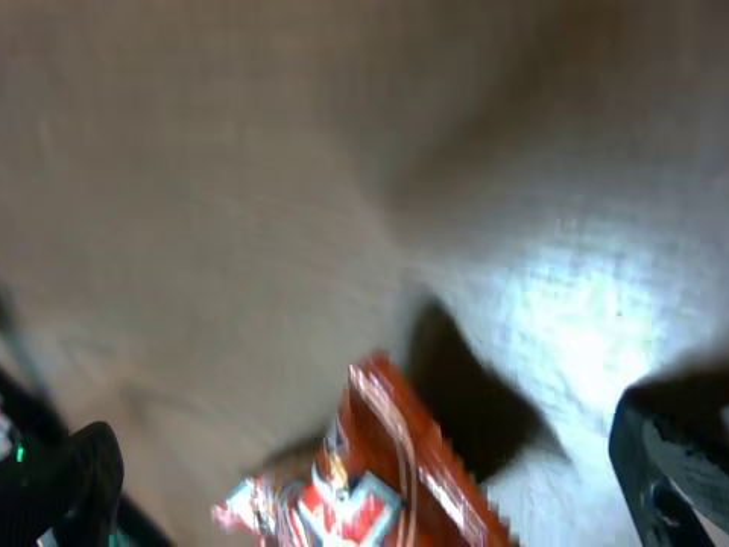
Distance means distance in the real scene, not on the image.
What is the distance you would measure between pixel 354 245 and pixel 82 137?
0.460 feet

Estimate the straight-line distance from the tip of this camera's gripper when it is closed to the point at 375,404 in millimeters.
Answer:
16

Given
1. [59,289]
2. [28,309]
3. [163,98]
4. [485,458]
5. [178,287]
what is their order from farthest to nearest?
[28,309], [59,289], [178,287], [163,98], [485,458]

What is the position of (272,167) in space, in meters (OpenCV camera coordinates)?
(-0.024, -0.028, 0.131)

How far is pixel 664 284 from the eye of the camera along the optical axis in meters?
0.082

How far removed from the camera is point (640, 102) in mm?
74

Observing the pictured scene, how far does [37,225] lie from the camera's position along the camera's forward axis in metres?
0.277

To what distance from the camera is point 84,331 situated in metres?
0.304

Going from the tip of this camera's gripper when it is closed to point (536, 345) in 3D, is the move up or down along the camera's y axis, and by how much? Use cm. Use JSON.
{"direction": "up", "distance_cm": 2.0}

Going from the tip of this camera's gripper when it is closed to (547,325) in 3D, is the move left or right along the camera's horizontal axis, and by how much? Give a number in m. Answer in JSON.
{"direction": "right", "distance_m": 0.038}

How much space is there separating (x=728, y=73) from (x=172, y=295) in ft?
0.623

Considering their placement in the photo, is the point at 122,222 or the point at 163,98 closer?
the point at 163,98

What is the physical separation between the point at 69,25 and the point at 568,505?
0.693 ft

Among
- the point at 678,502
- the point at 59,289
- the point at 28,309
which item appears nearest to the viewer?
the point at 678,502

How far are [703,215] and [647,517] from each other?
0.053 metres

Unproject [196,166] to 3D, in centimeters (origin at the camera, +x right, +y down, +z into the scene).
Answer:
(-5.2, -3.3, 15.3)

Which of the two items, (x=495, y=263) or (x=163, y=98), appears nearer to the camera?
(x=495, y=263)

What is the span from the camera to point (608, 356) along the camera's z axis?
9.3 centimetres

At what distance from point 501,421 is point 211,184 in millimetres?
107

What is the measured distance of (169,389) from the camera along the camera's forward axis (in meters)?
0.248

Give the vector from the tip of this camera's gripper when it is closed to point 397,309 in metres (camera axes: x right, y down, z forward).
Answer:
(0.010, -0.026, 0.028)

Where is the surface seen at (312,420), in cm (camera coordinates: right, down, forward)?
(-1.8, 5.1, 17.1)

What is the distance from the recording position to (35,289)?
13.31 inches

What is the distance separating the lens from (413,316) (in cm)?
12.0

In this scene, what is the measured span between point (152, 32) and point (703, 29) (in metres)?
0.134

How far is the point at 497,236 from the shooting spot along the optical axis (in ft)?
0.320

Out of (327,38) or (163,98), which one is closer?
(327,38)
